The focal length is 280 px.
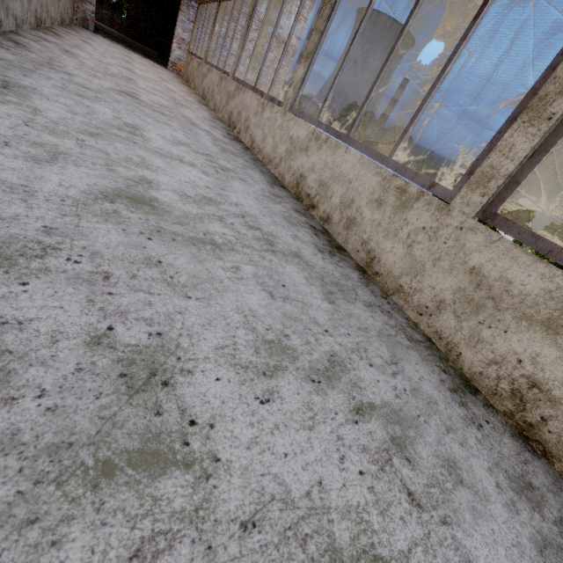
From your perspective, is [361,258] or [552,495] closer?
[552,495]

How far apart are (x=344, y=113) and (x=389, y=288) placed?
37.5m

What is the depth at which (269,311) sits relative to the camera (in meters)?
1.46

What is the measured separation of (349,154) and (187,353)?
8.80 ft

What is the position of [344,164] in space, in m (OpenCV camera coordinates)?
(0.67, -1.24, 2.98)

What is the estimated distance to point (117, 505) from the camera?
63 cm

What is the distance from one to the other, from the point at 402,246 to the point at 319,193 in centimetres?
133

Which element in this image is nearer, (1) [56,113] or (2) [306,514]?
(2) [306,514]

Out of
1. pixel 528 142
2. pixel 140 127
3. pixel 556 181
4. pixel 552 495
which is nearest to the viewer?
pixel 552 495

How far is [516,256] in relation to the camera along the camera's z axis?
1679 mm

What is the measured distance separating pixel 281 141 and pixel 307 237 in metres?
2.21

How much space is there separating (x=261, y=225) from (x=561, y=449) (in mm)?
2268

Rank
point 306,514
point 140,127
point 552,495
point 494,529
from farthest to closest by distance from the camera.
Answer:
point 140,127
point 552,495
point 494,529
point 306,514

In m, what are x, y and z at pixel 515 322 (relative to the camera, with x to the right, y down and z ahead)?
(1.37, 0.24, 1.65)

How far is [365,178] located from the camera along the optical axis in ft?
8.91

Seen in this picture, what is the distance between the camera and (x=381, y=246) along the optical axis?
248 cm

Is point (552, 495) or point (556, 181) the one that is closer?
point (552, 495)

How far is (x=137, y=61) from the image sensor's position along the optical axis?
851 centimetres

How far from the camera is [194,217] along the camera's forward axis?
193 centimetres

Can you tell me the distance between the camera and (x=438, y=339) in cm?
200

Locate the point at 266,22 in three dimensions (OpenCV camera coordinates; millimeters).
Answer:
(-568, -10131, 11008)

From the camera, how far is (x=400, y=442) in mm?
1146

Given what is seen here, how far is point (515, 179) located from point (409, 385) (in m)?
1.44
